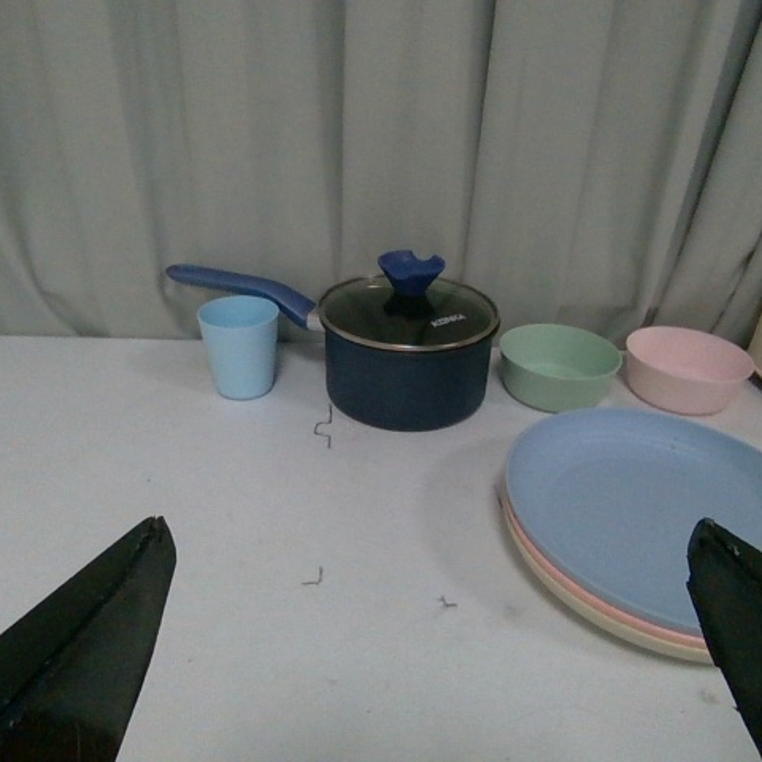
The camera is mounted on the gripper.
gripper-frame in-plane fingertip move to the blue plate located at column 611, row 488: right: 187 millimetres, down: 243 millimetres
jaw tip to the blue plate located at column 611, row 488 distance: 436 millimetres
